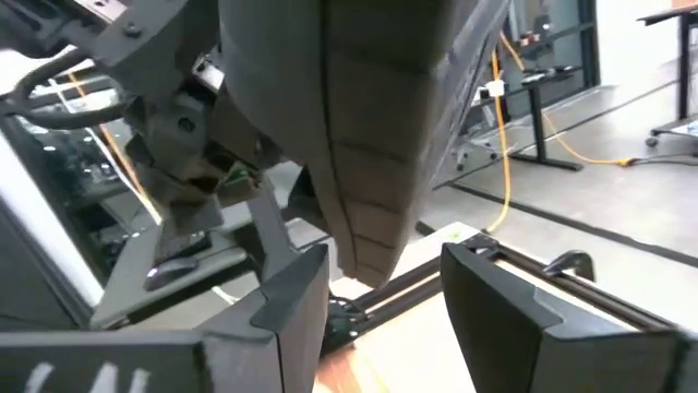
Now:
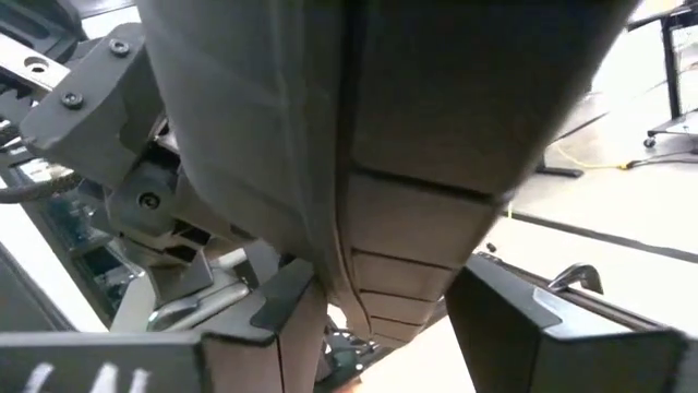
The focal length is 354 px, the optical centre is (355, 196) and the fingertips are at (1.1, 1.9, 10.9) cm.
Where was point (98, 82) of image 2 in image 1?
[151, 16]
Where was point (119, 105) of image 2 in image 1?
[173, 35]
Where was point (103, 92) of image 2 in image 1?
[158, 24]
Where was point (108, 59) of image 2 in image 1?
[163, 1]
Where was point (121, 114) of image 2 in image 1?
[175, 42]
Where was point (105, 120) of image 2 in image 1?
[160, 47]
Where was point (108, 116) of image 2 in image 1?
[162, 44]
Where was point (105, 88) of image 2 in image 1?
[160, 22]
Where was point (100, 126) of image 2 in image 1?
[156, 51]
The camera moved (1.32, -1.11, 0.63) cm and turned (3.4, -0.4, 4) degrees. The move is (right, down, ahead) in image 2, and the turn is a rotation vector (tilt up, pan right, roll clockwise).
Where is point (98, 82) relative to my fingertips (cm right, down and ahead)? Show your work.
Match in image 1: (151, 16)
Lens distortion: small
Corrected for the turn = (151, 16) rotated by (-3.4, 0.4, -4) degrees = (149, 56)
Disparity in x = 149 - 98 = 51 px
Pixels from centre = 149 - 355 = -206 px
Depth = (focal length * move right - pixels from centre * move ahead) / disparity = (354 * 1.32 - (-206) * 0.63) / 51 = (467.28 - (-129.78)) / 51 = 597.06 / 51 = 11.7 cm
Right of the camera = (x - centre x) * depth / focal length = (98 - 355) * 11.7 / 354 = -8.5 cm
Down from the camera = (y - centre y) * depth / focal length = (82 - 196) * 11.7 / 354 = -3.8 cm
From the fingertips = (right, down, depth) - fingertips = (-8.5, -3.8, 11.7) - (1.1, 1.9, 10.9) = (-9.6, -5.7, 0.8) cm
Between the fingers? no
